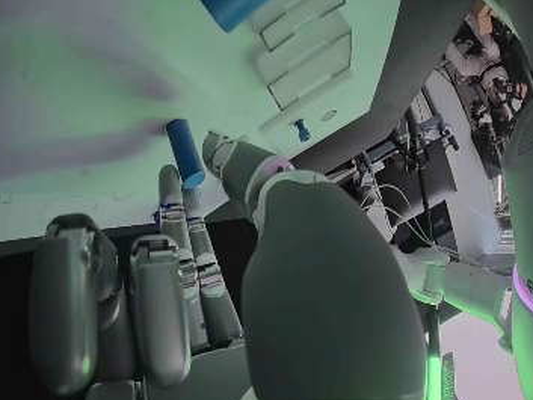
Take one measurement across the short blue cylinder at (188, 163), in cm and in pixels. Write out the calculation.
Actual size ≈ 4.1 cm
Edge pixels: (175, 121), (196, 186)
Size in pixels = √((196 − 175)² + (186 − 121)²) = 68 px
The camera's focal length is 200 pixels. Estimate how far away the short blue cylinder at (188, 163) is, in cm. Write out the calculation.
Distance from the camera = focal length × actual size / size in pixels = 200 × 4.1 / 68 = 12.1 cm
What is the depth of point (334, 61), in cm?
12.3
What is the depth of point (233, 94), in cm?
14.8
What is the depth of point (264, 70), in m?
0.122
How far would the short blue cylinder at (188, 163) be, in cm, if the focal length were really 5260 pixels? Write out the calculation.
Distance from the camera = focal length × actual size / size in pixels = 5260 × 4.1 / 68 = 317.1 cm
